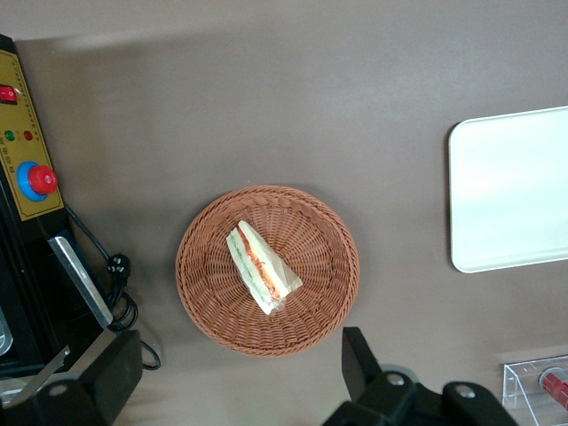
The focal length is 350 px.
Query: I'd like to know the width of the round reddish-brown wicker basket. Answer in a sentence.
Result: I'd say 29.1 cm.
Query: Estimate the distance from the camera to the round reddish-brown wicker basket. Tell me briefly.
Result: Somewhere near 59.0 cm.
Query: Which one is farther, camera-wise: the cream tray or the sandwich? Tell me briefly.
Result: Farther: the cream tray
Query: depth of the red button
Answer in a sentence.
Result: That's 48.6 cm.
